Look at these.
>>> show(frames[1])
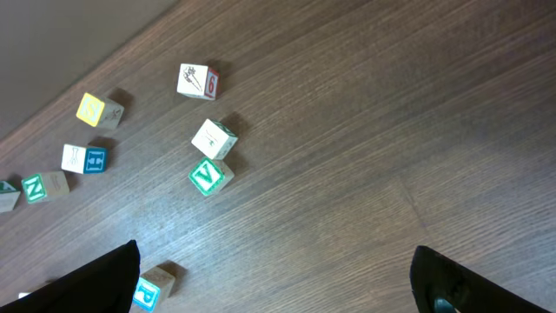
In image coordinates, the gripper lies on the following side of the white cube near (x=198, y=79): right.
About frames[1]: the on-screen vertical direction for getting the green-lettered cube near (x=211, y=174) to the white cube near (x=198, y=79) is up
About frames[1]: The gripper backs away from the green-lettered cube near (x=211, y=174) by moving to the right.
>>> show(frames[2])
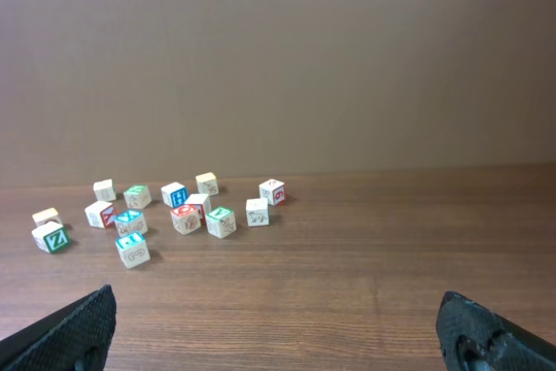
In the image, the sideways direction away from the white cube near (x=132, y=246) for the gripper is right.
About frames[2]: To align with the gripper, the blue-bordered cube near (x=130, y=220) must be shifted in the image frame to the right.
